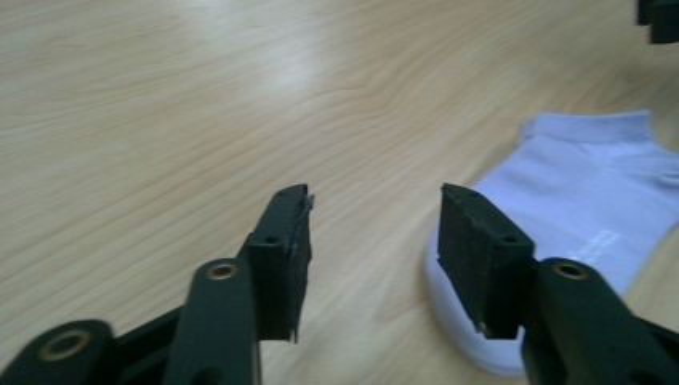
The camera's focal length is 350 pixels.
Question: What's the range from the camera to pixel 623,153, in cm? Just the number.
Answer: 20.8

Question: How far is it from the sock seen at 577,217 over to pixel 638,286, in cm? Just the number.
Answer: 4.1

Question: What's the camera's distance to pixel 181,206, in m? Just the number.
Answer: 0.181

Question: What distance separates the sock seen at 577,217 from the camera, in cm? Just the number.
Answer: 18.5

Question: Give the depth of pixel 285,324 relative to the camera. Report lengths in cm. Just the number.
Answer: 7.1

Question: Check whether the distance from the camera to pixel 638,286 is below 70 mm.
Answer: nope

